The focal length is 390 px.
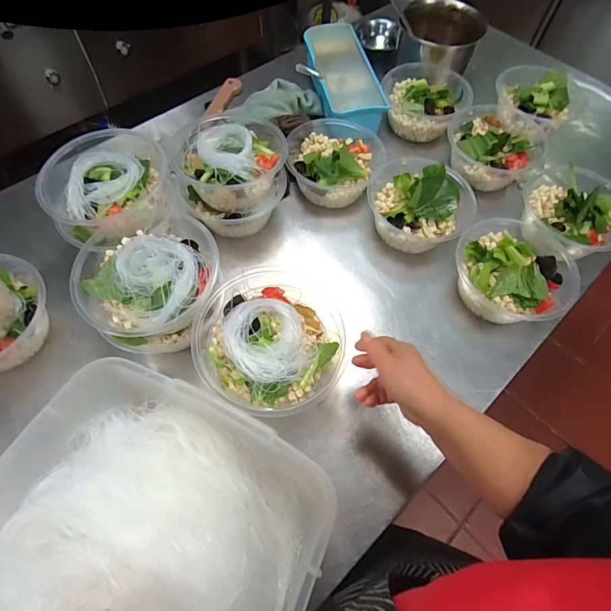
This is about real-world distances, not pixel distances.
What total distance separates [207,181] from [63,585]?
0.463 meters

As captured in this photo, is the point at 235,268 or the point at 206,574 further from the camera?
the point at 235,268

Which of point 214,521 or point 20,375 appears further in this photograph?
point 20,375

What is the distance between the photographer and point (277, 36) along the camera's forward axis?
1.691 meters

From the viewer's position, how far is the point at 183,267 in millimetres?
458

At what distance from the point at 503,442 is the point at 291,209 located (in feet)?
1.592

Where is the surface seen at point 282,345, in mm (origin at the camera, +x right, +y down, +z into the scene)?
(-25, 43, 419)

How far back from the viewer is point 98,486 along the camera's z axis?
34.3cm

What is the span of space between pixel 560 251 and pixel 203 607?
2.009ft

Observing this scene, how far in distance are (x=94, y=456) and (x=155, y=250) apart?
0.744ft

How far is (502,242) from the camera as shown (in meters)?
0.582

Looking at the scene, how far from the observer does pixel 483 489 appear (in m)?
0.346

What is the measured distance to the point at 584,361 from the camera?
51.73 inches

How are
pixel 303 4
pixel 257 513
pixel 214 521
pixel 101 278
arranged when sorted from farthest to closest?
pixel 303 4
pixel 101 278
pixel 257 513
pixel 214 521

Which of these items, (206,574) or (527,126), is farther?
(527,126)

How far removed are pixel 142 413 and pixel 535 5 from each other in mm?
1961

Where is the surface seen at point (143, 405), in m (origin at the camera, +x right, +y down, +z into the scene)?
(-0.177, 0.110, 0.428)

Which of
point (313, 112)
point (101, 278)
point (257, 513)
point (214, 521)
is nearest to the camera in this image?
point (214, 521)

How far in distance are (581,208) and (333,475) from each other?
0.562 metres

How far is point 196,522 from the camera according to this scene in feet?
1.105

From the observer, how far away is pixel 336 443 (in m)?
0.496

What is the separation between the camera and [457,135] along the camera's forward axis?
0.703 meters

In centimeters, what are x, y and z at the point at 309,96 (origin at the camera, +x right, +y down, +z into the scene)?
(0.9, -41.1, 77.0)
